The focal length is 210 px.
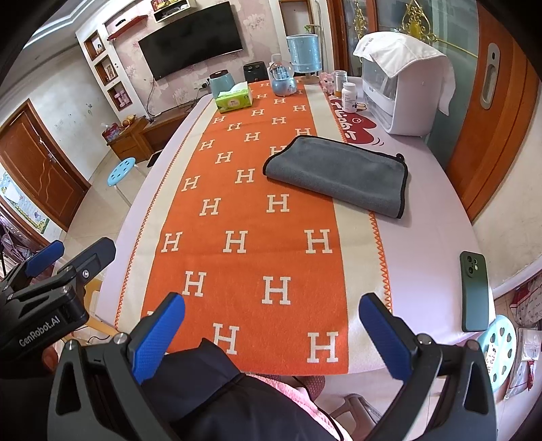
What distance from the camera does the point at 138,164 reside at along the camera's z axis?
2199 mm

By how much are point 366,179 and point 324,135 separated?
0.202 m

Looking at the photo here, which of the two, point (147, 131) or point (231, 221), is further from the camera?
point (147, 131)

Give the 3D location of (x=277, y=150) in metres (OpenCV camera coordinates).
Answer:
(0.014, -0.212, 0.503)

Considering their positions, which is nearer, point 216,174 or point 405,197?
point 405,197

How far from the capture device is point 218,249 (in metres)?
0.376

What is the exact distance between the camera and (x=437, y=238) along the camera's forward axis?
303 mm

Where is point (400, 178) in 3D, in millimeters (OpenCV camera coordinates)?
(280, -119, 379)

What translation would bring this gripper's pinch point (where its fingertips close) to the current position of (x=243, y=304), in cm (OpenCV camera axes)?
(-4.6, 7.6, 18.4)

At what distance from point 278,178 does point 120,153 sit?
275.6 centimetres

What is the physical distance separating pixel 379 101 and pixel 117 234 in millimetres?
2190

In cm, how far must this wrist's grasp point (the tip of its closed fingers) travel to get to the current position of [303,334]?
18.6

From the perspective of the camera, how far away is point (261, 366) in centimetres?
25.6

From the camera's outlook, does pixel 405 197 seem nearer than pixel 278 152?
Yes

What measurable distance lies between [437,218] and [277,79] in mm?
742

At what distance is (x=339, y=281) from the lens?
1.002ft

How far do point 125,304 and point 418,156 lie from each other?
78.8cm

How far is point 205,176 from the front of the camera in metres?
0.502

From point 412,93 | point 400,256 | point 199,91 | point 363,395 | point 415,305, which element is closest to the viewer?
point 415,305

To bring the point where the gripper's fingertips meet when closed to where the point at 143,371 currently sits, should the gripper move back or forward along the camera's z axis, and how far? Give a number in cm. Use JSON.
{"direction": "back", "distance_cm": 6.7}

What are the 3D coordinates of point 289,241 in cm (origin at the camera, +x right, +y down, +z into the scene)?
(3.1, 1.5, 35.8)

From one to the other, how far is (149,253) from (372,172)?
52.1 centimetres

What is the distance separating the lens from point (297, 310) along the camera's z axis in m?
0.294

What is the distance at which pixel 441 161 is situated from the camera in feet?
1.420

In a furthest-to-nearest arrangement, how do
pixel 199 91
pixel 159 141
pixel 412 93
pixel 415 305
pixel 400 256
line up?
pixel 159 141, pixel 199 91, pixel 412 93, pixel 400 256, pixel 415 305

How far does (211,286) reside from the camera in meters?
0.338

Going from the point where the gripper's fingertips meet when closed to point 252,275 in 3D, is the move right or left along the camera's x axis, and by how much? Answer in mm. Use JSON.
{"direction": "left", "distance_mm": 33}
